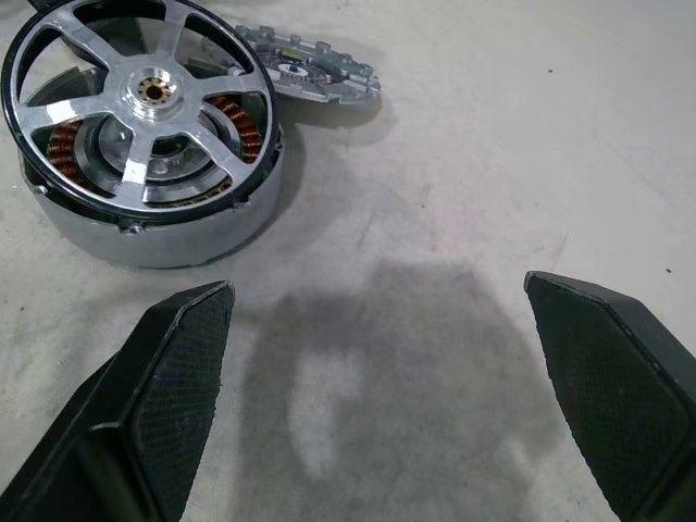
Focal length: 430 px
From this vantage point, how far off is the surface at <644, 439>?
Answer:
0.063 m
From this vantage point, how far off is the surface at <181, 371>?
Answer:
0.071 m
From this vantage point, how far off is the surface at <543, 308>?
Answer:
0.095 m
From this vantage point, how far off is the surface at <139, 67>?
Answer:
0.134 m
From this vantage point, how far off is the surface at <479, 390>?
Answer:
0.159 m
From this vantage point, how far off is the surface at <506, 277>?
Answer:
0.192 m
